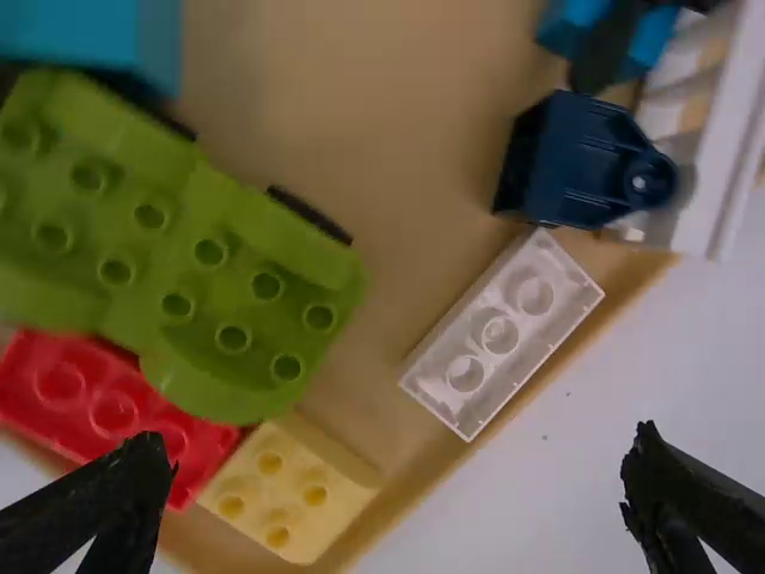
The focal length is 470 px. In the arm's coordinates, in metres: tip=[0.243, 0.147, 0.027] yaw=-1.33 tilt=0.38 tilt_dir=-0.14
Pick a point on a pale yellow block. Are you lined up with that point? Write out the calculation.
Pale yellow block: pixel (293, 487)
Going straight down, the gripper lands at: (368, 375)
Offset right in the image ≈ -0.024 m
Offset up in the image ≈ -0.028 m
Image right, in the arm's axes = (cos(yaw), sin(yaw)) = (cos(-1.33), sin(-1.33)) = (0.238, -0.971)
Image up, in the arm's axes = (-sin(yaw), cos(yaw)) = (0.971, 0.238)
Move = offset right × image right + offset up × image up = -0.024 × (0.238, -0.971) + (-0.028) × (0.971, 0.238) = (-0.033, 0.017) m
Target = tip + move = (0.243, 0.147) + (-0.033, 0.017) = (0.210, 0.164) m
Distance to move = √((-0.033)² + 0.017²) = 0.037 m
Lined up (within 0.02 m)? 0.037 ≥ 0.02, so no
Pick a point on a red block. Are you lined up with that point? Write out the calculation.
Red block: pixel (78, 395)
Going straight down, the gripper lands at: (368, 375)
Offset right in the image ≈ -0.083 m
Offset up in the image ≈ 0.003 m
Image right, in the arm's axes = (cos(yaw), sin(yaw)) = (cos(-1.33), sin(-1.33)) = (0.238, -0.971)
Image up, in the arm's axes = (-sin(yaw), cos(yaw)) = (0.971, 0.238)
Move = offset right × image right + offset up × image up = -0.083 × (0.238, -0.971) + 0.003 × (0.971, 0.238) = (-0.017, 0.081) m
Target = tip + move = (0.243, 0.147) + (-0.017, 0.081) = (0.226, 0.228) m
Distance to move = √((-0.017)² + 0.081²) = 0.083 m
Lined up (within 0.02 m)? 0.083 ≥ 0.02, so no
